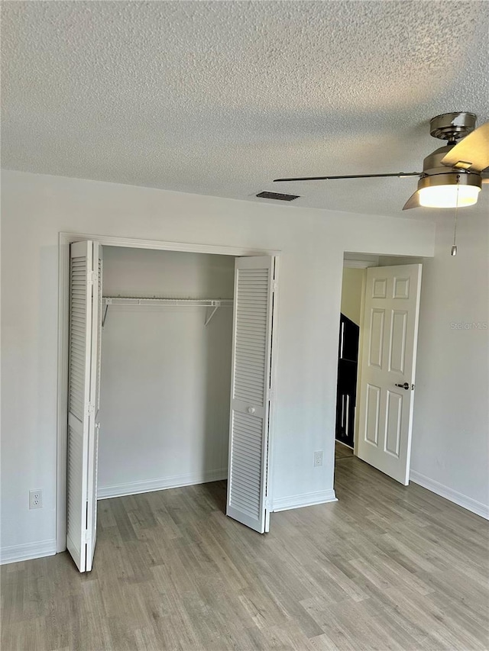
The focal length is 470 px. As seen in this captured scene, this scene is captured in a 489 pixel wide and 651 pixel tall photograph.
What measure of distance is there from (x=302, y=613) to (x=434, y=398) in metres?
2.46

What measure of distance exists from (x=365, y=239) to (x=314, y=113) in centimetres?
231

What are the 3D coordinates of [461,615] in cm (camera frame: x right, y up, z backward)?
(121, -162, -260)

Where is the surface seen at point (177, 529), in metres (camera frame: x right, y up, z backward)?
(-0.49, -1.50, -3.43)

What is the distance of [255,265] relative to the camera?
11.1 feet

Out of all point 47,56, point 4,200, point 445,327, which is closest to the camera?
point 47,56

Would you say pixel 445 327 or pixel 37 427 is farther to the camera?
pixel 445 327

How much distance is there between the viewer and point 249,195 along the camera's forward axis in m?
3.35

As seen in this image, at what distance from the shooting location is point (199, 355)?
164 inches

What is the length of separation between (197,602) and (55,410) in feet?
4.77

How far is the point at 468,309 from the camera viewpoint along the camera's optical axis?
401 cm

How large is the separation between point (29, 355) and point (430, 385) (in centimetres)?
344

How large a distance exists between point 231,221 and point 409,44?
2271 millimetres

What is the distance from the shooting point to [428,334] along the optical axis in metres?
4.42

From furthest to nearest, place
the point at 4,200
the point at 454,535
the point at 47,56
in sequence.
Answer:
1. the point at 454,535
2. the point at 4,200
3. the point at 47,56

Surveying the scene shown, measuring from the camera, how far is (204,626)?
2451mm

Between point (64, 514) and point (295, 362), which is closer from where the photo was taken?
point (64, 514)

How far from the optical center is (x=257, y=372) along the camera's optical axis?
344cm

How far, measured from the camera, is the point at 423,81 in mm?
1496

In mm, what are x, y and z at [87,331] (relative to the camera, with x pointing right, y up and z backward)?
(-924, -36, -2750)

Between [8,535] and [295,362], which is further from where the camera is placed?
[295,362]

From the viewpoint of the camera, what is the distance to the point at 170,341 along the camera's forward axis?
159 inches

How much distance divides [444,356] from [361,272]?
150 centimetres
